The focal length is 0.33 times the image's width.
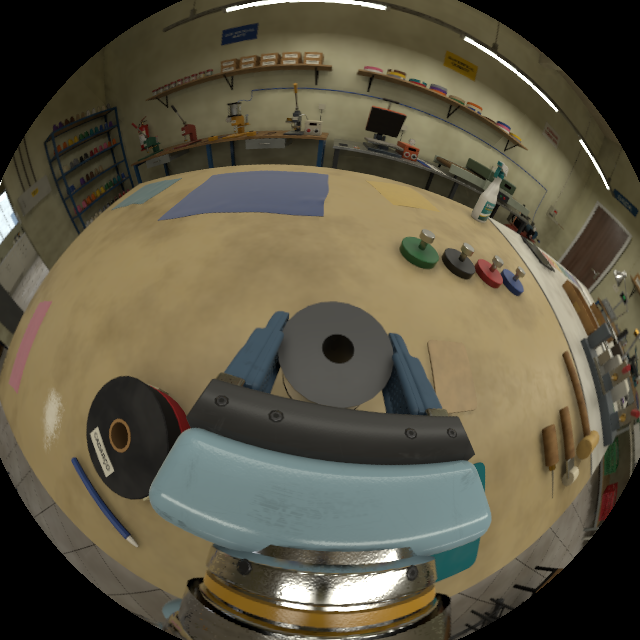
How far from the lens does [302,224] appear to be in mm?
380

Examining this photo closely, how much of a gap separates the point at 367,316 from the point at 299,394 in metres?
0.068

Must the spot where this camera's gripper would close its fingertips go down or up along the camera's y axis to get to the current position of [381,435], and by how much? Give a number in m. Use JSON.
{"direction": "down", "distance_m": 0.021}

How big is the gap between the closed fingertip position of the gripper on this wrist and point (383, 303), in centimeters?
15.6

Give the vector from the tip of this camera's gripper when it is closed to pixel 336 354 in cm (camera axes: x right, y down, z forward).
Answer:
(0.0, 1.2, 0.1)

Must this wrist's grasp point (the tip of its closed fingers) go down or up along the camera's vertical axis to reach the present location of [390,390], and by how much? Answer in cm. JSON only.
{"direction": "down", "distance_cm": 2.9}

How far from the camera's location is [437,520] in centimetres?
2.9

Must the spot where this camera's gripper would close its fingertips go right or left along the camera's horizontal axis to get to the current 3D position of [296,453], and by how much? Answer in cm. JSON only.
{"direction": "left", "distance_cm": 1.8}

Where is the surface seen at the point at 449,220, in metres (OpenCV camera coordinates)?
(0.403, -0.309, 0.515)

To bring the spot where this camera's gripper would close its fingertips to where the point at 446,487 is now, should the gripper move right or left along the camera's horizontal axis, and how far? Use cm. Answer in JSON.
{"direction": "right", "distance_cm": 2.3}

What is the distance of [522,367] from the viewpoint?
24.3 centimetres

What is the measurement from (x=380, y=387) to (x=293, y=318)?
0.224 ft

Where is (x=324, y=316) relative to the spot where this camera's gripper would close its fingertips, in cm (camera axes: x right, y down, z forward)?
(-0.9, -1.6, -1.6)

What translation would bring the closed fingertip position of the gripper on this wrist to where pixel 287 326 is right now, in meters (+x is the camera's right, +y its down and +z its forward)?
(-0.032, -0.010, -0.023)

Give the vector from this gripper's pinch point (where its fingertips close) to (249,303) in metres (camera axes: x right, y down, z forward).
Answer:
(-0.103, -0.035, 0.108)

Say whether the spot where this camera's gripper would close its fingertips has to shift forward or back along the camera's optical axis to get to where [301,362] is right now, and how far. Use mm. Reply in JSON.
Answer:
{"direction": "back", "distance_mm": 35}

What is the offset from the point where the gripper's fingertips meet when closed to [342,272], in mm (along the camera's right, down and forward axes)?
(22, -86, 157)

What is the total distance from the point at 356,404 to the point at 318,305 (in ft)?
0.226

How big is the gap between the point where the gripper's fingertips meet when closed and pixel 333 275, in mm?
171

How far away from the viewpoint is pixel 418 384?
95 millimetres
